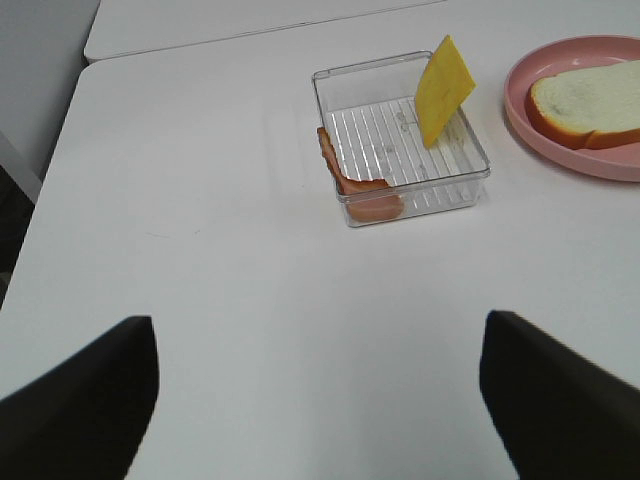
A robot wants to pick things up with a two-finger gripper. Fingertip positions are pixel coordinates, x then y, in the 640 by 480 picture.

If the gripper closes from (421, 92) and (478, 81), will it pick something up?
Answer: Yes

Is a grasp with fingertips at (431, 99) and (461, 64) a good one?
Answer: No

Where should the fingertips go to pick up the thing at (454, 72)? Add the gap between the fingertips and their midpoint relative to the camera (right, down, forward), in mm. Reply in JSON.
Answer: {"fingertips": [[415, 88], [478, 74]], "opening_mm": 66, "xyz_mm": [130, -137, 499]}

